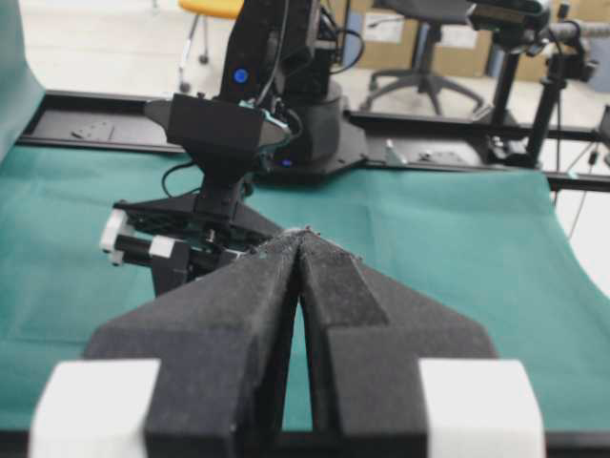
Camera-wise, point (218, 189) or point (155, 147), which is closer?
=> point (218, 189)
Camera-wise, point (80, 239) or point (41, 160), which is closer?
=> point (80, 239)
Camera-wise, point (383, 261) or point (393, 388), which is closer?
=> point (393, 388)
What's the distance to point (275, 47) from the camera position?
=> 49.3 cm
